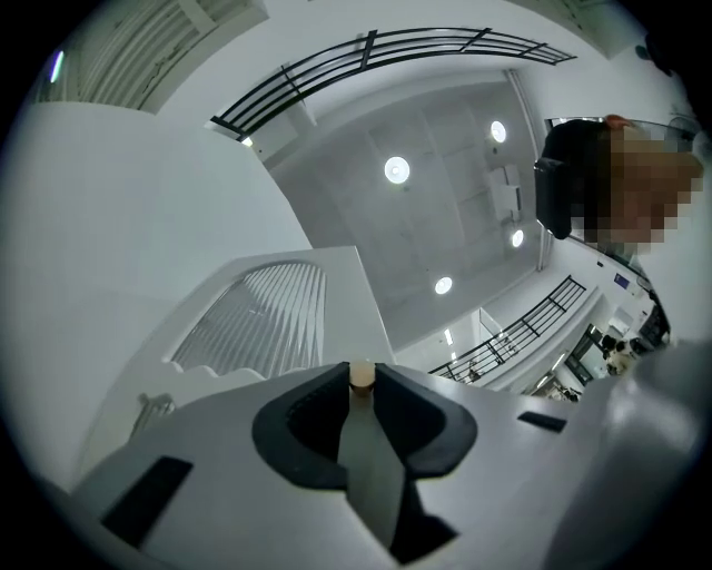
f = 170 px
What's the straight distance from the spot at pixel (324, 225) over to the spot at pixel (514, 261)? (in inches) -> 271.8 inches
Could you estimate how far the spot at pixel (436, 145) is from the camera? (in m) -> 3.418 meters
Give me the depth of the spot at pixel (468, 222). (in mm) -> 4483 millimeters
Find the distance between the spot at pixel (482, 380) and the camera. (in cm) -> 347.8 centimeters
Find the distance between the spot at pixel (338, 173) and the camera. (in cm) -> 368.9 centimeters
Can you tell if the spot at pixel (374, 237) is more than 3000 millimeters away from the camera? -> Yes
